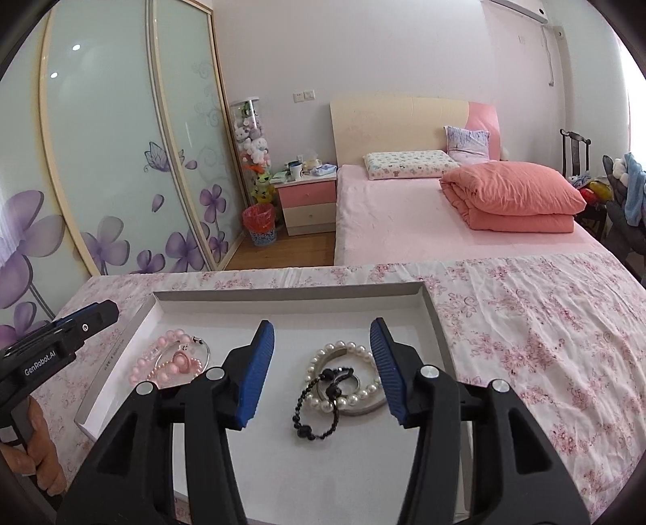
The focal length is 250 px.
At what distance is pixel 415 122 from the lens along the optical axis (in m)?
1.676

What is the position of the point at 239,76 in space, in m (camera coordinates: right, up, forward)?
(-0.705, 1.580, 1.606)

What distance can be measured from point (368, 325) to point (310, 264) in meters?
1.443

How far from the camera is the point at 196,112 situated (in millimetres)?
1368

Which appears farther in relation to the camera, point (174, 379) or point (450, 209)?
point (450, 209)

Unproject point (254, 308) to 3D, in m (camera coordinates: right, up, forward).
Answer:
(-0.072, -0.049, 0.257)

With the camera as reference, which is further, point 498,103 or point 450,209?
point 498,103

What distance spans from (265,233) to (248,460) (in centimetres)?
185.7

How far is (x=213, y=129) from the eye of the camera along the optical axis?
161.9 centimetres

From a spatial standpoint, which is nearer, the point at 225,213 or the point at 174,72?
the point at 174,72

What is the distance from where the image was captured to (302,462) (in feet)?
0.432

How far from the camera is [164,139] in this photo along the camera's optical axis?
111.2cm

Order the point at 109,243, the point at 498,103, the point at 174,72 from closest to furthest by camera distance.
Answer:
the point at 109,243, the point at 174,72, the point at 498,103

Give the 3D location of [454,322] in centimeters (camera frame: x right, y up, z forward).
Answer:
(13.1, -5.9, 21.7)

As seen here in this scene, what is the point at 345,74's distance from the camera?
157.8cm

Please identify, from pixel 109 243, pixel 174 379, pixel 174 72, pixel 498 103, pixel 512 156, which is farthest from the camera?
pixel 512 156

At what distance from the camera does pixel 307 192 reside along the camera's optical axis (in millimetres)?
1814

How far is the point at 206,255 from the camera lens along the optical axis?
5.129ft

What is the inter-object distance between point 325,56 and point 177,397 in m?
2.222

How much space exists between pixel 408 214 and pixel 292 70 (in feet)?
5.107

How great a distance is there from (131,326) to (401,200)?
4.177ft

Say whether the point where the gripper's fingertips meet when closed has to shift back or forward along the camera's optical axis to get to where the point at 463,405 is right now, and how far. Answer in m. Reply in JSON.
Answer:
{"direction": "back", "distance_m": 0.069}

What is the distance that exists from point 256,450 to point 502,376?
0.678 ft

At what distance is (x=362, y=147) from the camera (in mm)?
1837

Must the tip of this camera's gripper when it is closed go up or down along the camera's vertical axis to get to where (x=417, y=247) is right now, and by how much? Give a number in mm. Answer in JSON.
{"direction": "up", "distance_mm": 91}

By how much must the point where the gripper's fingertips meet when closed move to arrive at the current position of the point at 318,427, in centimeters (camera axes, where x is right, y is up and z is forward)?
(-0.4, -8.5, 2.5)

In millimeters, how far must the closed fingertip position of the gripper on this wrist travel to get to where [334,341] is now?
99
